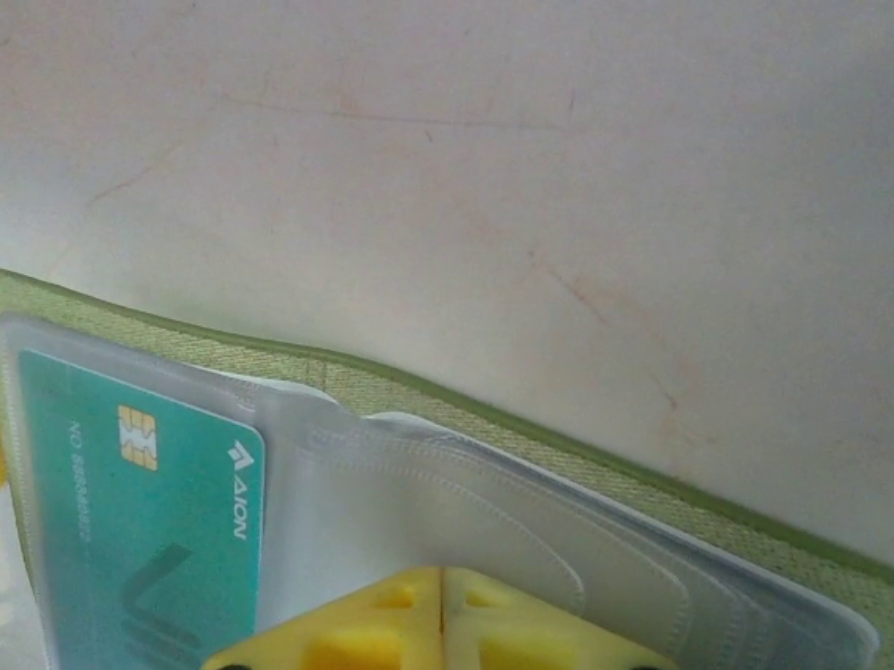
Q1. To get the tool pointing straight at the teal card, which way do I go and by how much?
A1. Left 51 mm; up 8 mm

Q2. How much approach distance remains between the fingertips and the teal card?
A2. 18 mm

